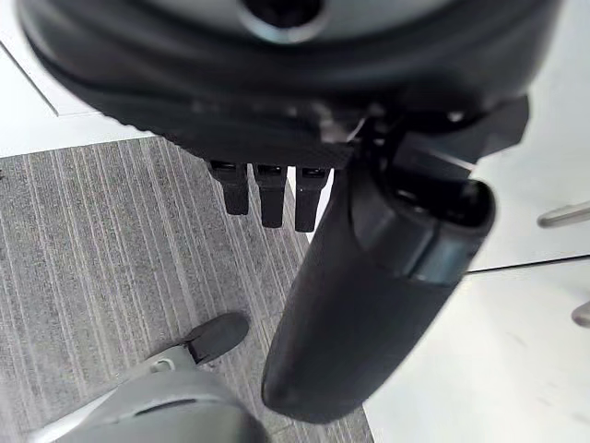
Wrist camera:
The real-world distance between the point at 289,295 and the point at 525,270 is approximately 20.5 centimeters.
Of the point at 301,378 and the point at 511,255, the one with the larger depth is the point at 511,255.
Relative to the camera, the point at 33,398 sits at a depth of 49.8 centimeters.
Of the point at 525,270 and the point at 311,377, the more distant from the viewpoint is the point at 525,270.
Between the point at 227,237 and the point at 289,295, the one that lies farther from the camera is the point at 227,237.
